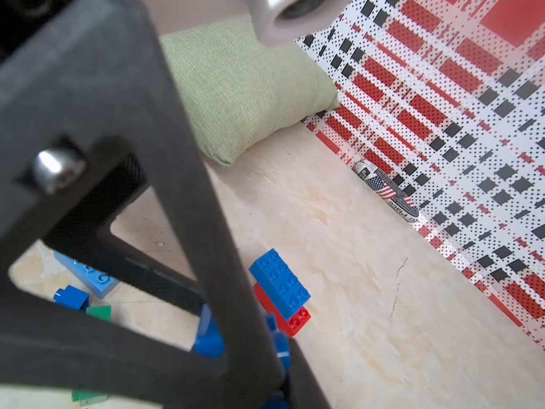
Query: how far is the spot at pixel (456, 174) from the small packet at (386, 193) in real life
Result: 12.6 cm
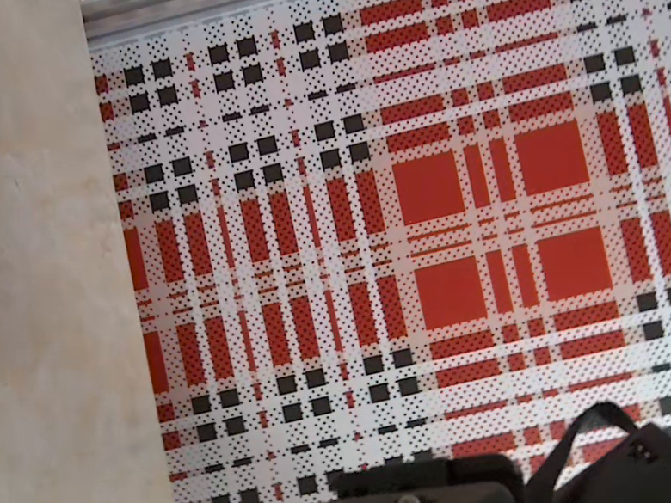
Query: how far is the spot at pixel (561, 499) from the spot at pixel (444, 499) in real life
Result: 10.8 cm
